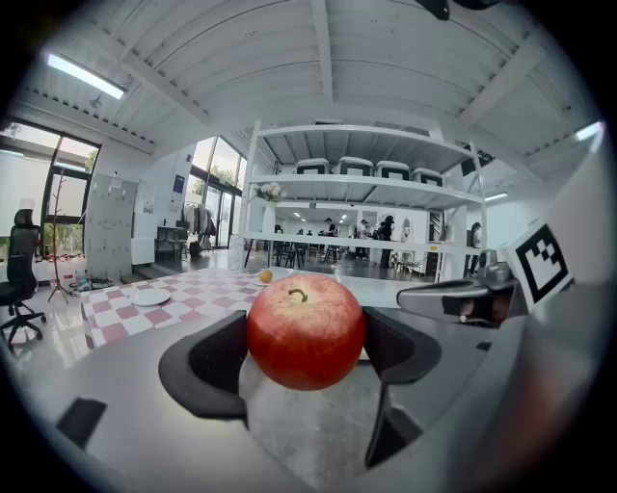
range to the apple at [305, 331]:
0.09 m.
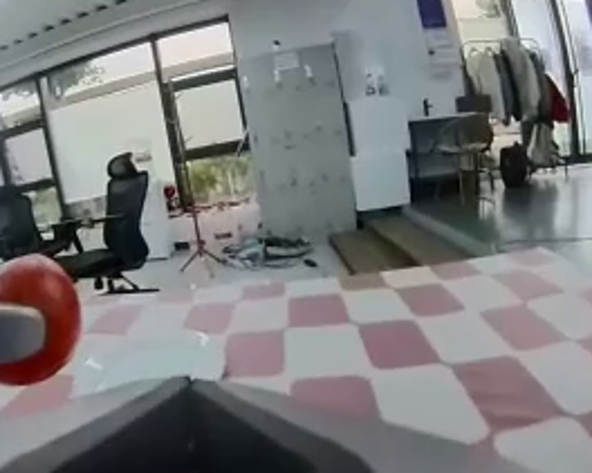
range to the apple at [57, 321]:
0.14 m.
